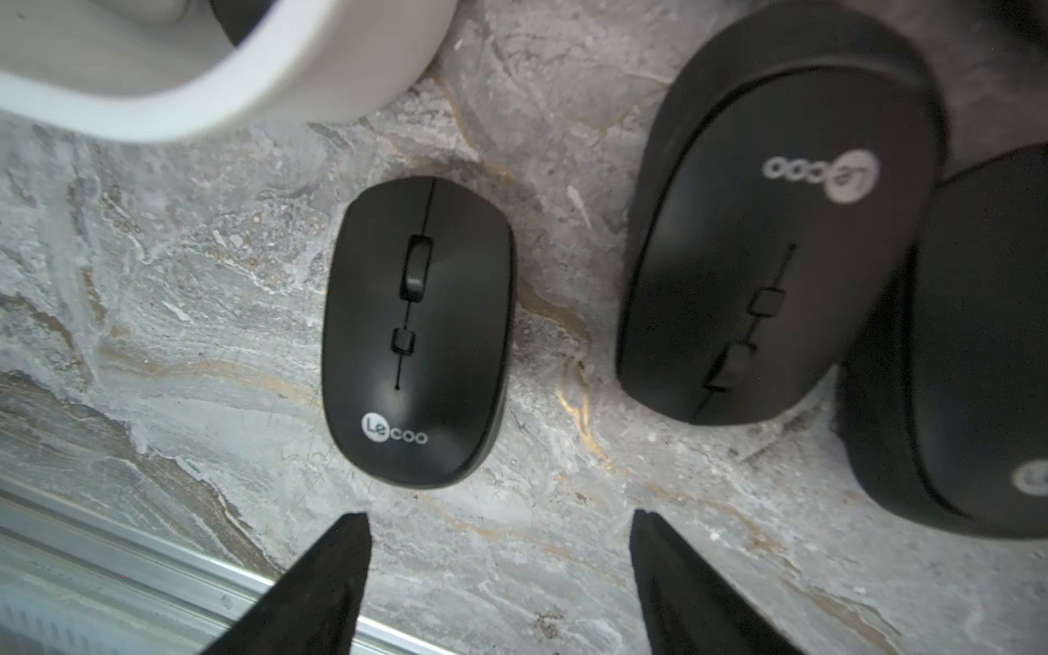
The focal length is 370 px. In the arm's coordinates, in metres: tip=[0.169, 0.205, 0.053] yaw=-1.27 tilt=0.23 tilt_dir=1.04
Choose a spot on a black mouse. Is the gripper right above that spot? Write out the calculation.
Black mouse: at (416, 334)
Going straight down, the gripper lands at: (524, 428)
Offset right in the picture: about -0.028 m
Offset up in the picture: about 0.043 m
Picture right, in the arm's axes = (cos(yaw), sin(yaw)) = (cos(-1.27), sin(-1.27)) = (0.296, -0.955)
Picture up, in the arm's axes = (-sin(yaw), cos(yaw)) = (0.955, 0.296)
Move = offset right * picture right + offset up * picture up = -0.028 * (0.296, -0.955) + 0.043 * (0.955, 0.296) = (0.033, 0.039) m
Target = tip + move = (0.169, 0.205) + (0.033, 0.039) = (0.202, 0.244) m
Length of the move = sqrt(0.033^2 + 0.039^2) = 0.051 m
Lined up (within 0.02 m)? 0.051 >= 0.02, so no
